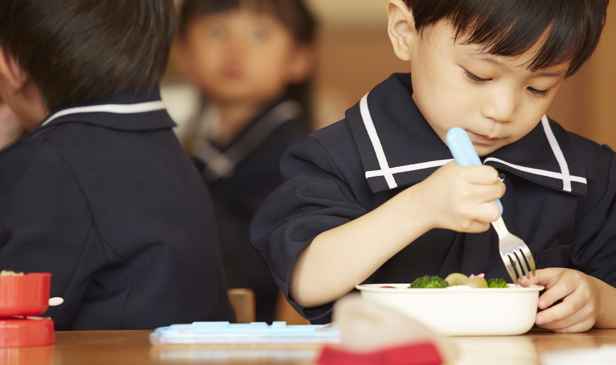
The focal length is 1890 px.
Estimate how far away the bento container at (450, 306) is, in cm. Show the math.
Endpoints: (356, 288), (543, 288)
Physical span ≈ 15.2 cm
Span in pixels = 543 - 356 = 187 px
Distance from the camera = focal length × physical span / span in pixels = 1890 × 15.2 / 187 = 153.6 cm
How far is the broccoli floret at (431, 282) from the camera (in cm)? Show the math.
Endpoints: (410, 284), (448, 284)
Physical span ≈ 3.1 cm
Span in pixels = 448 - 410 = 38 px
Distance from the camera = focal length × physical span / span in pixels = 1890 × 3.1 / 38 = 154.2 cm
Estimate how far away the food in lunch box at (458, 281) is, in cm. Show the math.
Endpoints: (411, 283), (506, 282)
Physical span ≈ 7.8 cm
Span in pixels = √((506 - 411)² + (283 - 282)²) = 95 px
Distance from the camera = focal length × physical span / span in pixels = 1890 × 7.8 / 95 = 155.2 cm
